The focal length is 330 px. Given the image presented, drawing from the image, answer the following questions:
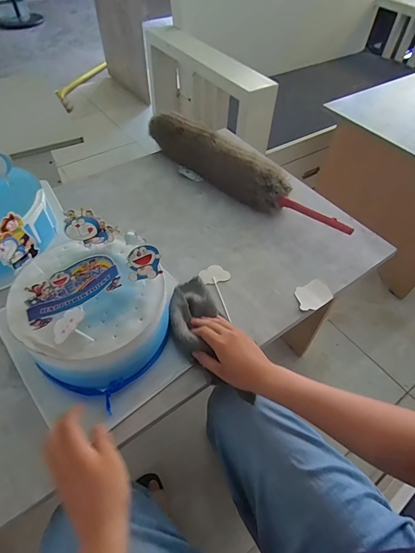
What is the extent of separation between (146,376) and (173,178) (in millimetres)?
454

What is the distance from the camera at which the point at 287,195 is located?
0.67 metres

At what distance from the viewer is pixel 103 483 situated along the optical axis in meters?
0.33

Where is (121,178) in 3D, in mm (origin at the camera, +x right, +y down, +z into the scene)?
(-192, -221, 748)

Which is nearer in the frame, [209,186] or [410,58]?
[209,186]

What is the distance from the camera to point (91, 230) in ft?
1.51

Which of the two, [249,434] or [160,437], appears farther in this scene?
[160,437]

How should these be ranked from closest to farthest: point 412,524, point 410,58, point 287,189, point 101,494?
point 101,494 → point 412,524 → point 287,189 → point 410,58

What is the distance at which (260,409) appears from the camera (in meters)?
0.48

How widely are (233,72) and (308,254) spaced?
27.63 inches

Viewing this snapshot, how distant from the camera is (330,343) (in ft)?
3.44

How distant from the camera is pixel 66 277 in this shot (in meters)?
0.36

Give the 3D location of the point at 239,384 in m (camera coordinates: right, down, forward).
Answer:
(0.043, 0.144, 0.444)

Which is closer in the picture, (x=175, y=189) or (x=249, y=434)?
(x=249, y=434)

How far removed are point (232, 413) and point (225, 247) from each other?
297 millimetres

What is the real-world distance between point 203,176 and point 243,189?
11.2 cm

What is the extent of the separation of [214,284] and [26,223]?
0.33 m

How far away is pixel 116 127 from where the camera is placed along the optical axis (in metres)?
1.83

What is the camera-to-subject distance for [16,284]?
17.57 inches

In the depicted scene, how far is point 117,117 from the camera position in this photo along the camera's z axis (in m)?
2.06

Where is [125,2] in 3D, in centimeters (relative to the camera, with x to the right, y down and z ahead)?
(-41.4, -138.2, 168.2)

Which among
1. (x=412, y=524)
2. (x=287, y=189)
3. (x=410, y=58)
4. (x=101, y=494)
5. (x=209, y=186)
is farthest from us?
(x=410, y=58)

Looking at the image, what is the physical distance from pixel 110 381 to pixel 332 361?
0.78 meters
